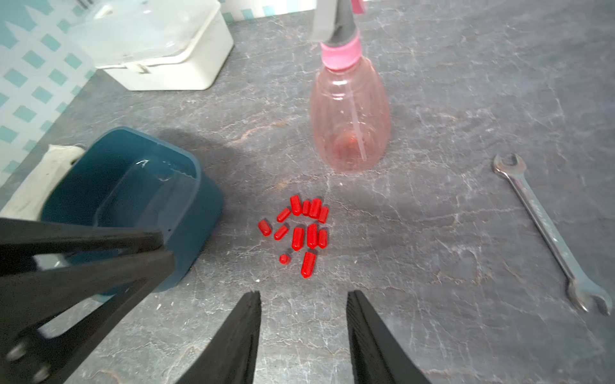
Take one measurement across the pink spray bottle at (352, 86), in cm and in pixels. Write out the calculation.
Physical span ≈ 6.4 cm
Edges: (313, 86), (382, 86)
Span in pixels = 382 - 313 = 69 px
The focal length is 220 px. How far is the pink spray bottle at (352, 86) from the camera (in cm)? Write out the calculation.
Depth = focal length * physical span / span in pixels = 220 * 6.4 / 69 = 20.4 cm
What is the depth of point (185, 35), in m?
0.357
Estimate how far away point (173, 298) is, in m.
0.258
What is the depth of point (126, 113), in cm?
47.4
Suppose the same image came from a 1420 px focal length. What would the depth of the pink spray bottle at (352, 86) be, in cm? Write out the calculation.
Depth = focal length * physical span / span in pixels = 1420 * 6.4 / 69 = 131.7 cm
